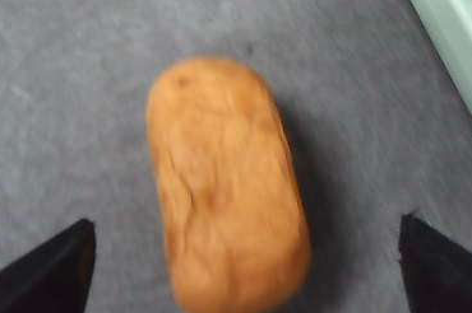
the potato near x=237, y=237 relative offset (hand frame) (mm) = 3 to the left, then 28 down, then 40 forward
